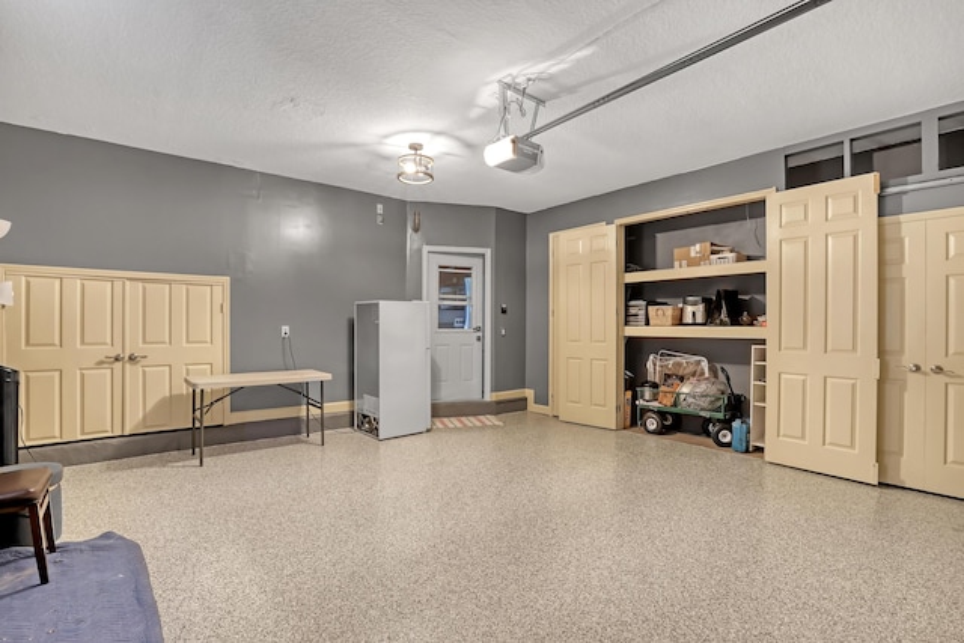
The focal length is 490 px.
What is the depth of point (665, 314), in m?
5.38
